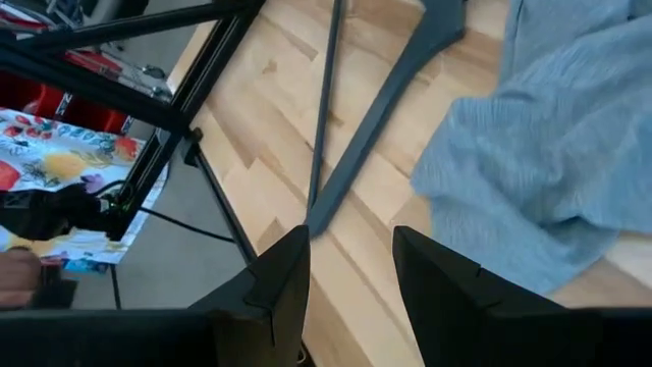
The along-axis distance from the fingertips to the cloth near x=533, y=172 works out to 0.10 metres.
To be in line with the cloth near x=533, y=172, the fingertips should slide 0.12 metres right.
